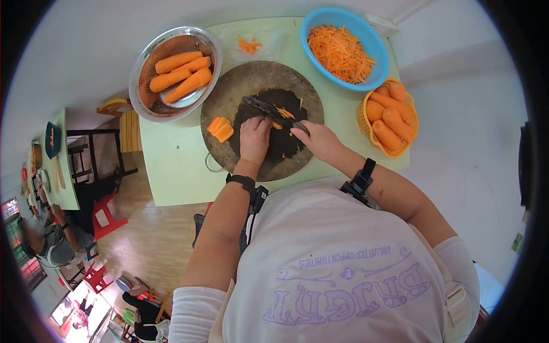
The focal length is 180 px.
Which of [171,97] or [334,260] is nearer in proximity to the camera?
[334,260]

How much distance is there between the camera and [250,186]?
39.5 centimetres

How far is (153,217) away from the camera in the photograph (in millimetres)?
1211

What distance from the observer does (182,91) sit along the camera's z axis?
45.0 cm

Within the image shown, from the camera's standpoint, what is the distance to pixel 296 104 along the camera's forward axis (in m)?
0.458

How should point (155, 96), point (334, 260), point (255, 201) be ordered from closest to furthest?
point (334, 260) < point (255, 201) < point (155, 96)

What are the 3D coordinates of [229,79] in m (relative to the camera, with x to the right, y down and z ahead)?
(-0.098, -0.243, 0.440)

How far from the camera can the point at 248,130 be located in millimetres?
417

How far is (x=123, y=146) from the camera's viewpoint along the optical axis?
909 mm

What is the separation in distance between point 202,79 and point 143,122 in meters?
0.259

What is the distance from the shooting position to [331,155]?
1.154 ft

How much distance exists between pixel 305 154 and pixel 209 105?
0.983ft

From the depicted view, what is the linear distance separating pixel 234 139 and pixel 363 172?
1.082 ft

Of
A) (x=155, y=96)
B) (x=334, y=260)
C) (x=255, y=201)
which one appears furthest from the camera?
(x=155, y=96)

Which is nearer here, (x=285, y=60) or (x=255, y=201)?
(x=255, y=201)

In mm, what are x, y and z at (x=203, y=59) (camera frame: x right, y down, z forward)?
(-179, -313, 424)

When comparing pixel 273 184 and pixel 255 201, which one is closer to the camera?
pixel 255 201

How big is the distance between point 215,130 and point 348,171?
34.3 cm

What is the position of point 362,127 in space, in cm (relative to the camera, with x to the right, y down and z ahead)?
(30.8, -12.2, 48.4)

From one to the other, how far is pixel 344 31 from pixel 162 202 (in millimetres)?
860

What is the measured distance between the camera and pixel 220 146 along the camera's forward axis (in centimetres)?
47.0

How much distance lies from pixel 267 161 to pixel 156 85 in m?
0.419

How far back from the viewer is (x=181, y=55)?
411 millimetres
